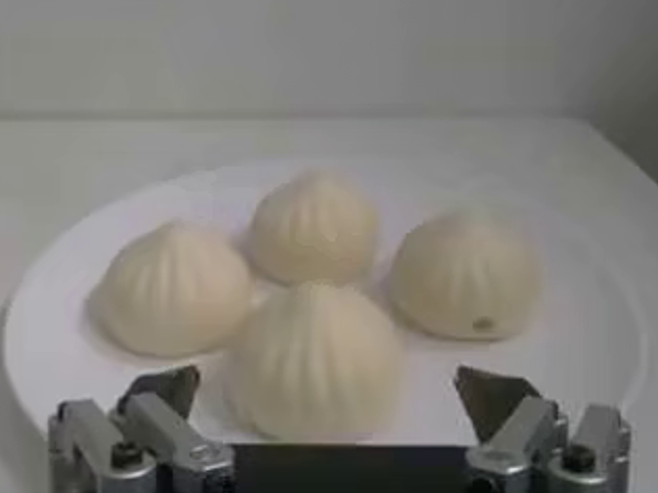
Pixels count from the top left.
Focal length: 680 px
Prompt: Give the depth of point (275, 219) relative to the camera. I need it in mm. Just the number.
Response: 385

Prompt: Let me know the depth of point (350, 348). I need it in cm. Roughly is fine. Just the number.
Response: 29

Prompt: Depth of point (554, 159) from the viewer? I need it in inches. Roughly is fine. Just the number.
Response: 24

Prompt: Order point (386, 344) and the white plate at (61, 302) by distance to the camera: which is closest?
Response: point (386, 344)

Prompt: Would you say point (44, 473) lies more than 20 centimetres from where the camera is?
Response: yes

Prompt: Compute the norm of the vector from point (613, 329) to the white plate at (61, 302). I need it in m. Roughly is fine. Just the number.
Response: 0.29

